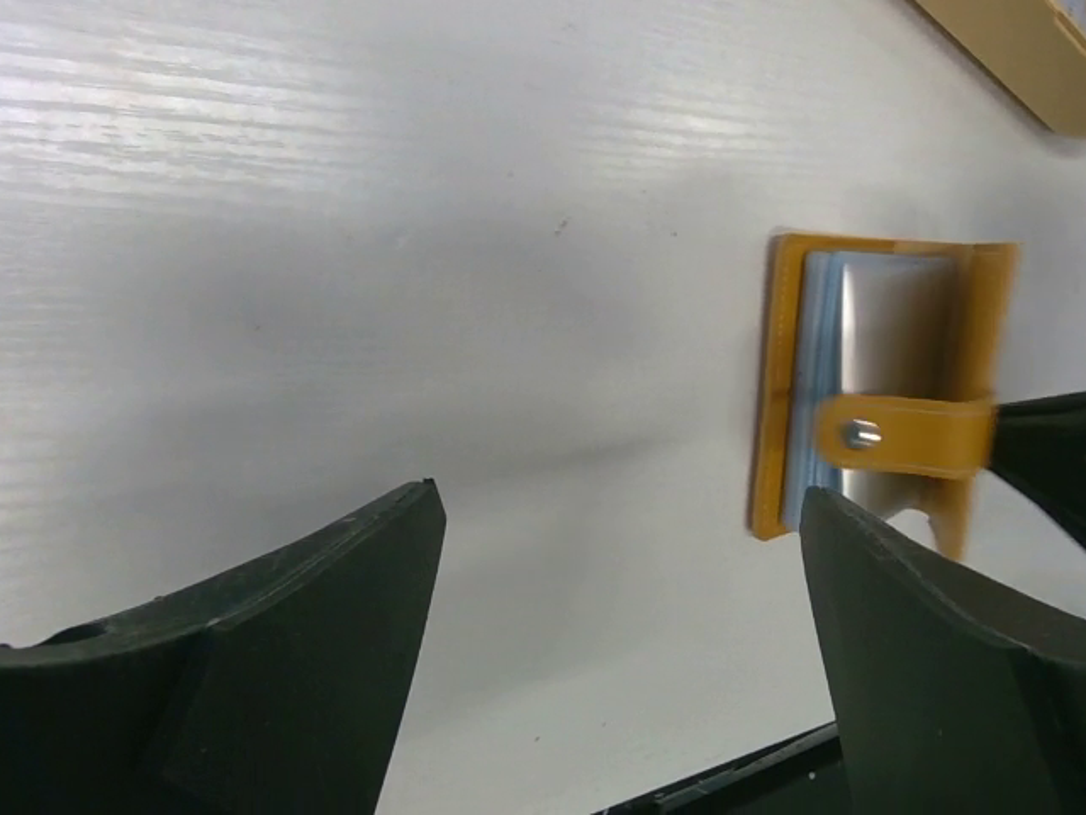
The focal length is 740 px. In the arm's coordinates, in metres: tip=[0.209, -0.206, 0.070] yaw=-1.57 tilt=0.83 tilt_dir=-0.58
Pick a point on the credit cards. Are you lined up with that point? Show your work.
Credit cards: pixel (898, 340)
Where the gripper would land if it went straight down: (511, 431)
Error right in the image ≈ 0.131 m
Error up in the image ≈ 0.019 m
Image right, in the arm's axes = (cos(yaw), sin(yaw)) = (cos(-1.57), sin(-1.57)) = (0.001, -1.000)
Image up, in the arm's axes = (-sin(yaw), cos(yaw)) = (1.000, 0.001)
Move = error right × image right + error up × image up = 0.131 × (0.001, -1.000) + 0.019 × (1.000, 0.001) = (0.019, -0.131) m
New position = tip + move = (0.209, -0.206) + (0.019, -0.131) = (0.228, -0.337) m
Length of the move = √(0.019² + (-0.131)²) = 0.132 m
Lined up (within 0.02 m)? 0.132 ≥ 0.02, so no
